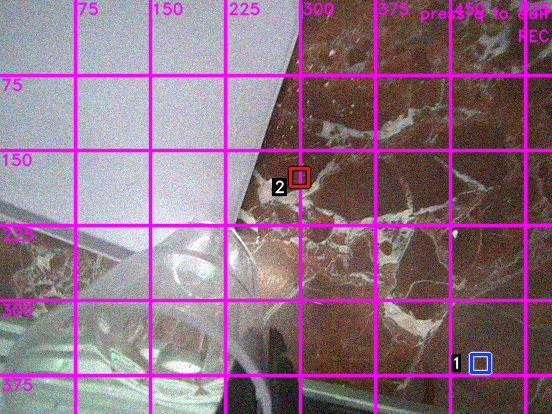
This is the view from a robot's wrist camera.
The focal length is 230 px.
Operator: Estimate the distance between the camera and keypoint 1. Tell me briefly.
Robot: The range from the camera to keypoint 1 is 0.264m.
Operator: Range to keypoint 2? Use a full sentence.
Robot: The distance between the camera and keypoint 2 comes out to 0.228m.
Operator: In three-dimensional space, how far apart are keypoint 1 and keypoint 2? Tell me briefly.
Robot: Measured in 3D, the distance from keypoint 1 to keypoint 2 is 0.268m.
